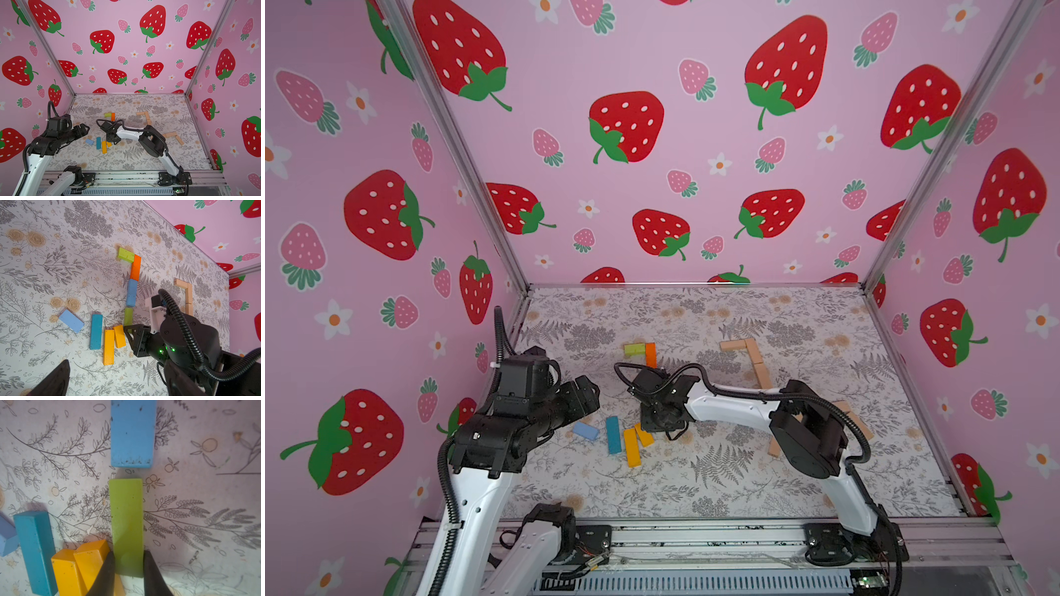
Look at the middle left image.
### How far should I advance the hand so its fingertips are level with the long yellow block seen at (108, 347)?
16.1 centimeters

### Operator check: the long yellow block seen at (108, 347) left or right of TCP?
left

